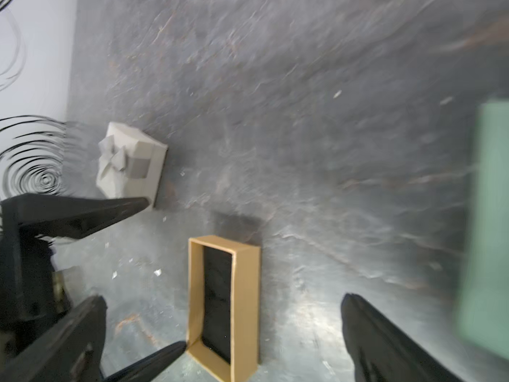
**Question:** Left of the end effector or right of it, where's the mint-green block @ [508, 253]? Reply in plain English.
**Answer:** Aligning the TCP with the mint-green block @ [508, 253] requires a shift to the right.

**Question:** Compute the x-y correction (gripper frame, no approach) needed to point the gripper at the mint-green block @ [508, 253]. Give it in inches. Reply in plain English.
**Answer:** To line the gripper up with the mint-green block @ [508, 253] in its own frame, it should move 4.1 in to the right and 0.8 in up.

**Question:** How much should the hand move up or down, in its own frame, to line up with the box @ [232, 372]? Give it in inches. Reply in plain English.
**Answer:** The TCP, moving up or down in the end effector's frame to center on the box @ [232, 372], needs to go 3.2 in down.

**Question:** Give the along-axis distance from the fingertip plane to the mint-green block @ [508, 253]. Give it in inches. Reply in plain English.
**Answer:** Along the gripper's pointing direction, the mint-green block @ [508, 253] lies ahead of the fingertips by 0.2 in.

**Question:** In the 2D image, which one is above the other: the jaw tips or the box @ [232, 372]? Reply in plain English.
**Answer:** In the 2D image, the jaw tips are above the box @ [232, 372].

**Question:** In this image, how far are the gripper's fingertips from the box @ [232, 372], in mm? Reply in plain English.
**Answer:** The Euclidean distance from the gripper fingertips to the box @ [232, 372] is 83 mm.

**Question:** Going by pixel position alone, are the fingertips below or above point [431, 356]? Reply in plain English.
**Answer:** In the camera image, the fingertips are above point [431, 356].

